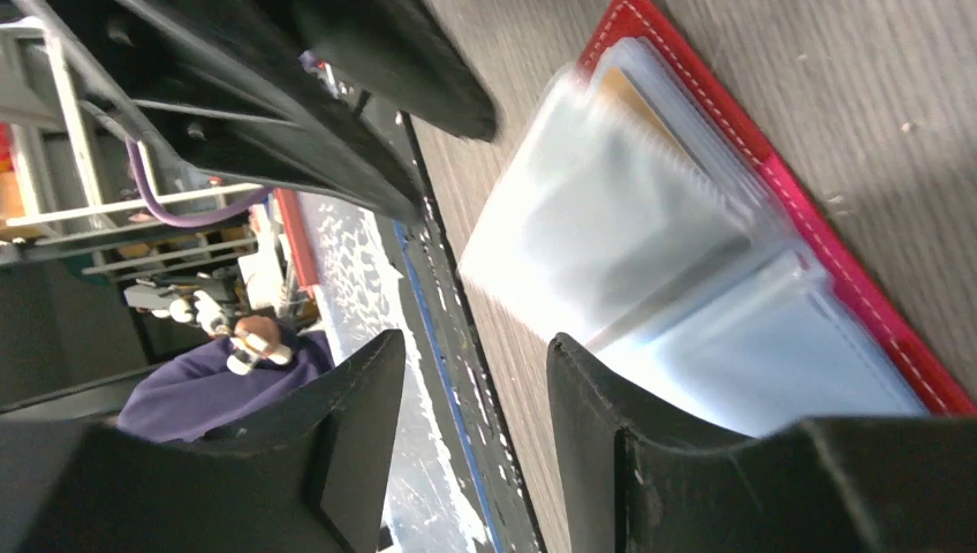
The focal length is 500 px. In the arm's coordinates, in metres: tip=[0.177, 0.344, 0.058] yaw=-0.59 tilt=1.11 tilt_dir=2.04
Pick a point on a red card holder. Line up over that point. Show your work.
Red card holder: pixel (619, 28)
Spot straight below the gripper: (560, 316)
Gap right in the picture: about 0.005 m
Gap up in the picture: about 0.085 m
Picture right, in the arm's axes = (cos(yaw), sin(yaw)) = (cos(-0.59), sin(-0.59)) = (0.831, -0.556)
Picture up, in the arm's axes = (-sin(yaw), cos(yaw)) = (0.556, 0.831)
Move = gap right * picture right + gap up * picture up = 0.005 * (0.831, -0.556) + 0.085 * (0.556, 0.831) = (0.051, 0.068) m
Target = tip + move = (0.177, 0.344) + (0.051, 0.068) = (0.228, 0.412) m
Length of the move = sqrt(0.051^2 + 0.068^2) = 0.085 m
Lined up before the move (within 0.02 m)? 0.085 >= 0.02, so no
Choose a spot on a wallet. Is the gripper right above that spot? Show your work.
Wallet: pixel (656, 248)
Spot straight below the gripper: (560, 316)
Gap right in the picture: about 0.030 m
Gap up in the picture: about 0.032 m
Picture right, in the arm's axes = (cos(yaw), sin(yaw)) = (cos(-0.59), sin(-0.59)) = (0.831, -0.556)
Picture up, in the arm's axes = (-sin(yaw), cos(yaw)) = (0.556, 0.831)
Move = gap right * picture right + gap up * picture up = 0.030 * (0.831, -0.556) + 0.032 * (0.556, 0.831) = (0.043, 0.010) m
Target = tip + move = (0.177, 0.344) + (0.043, 0.010) = (0.220, 0.354) m
Length of the move = sqrt(0.043^2 + 0.010^2) = 0.044 m
Lined up (within 0.02 m)? 0.044 >= 0.02, so no
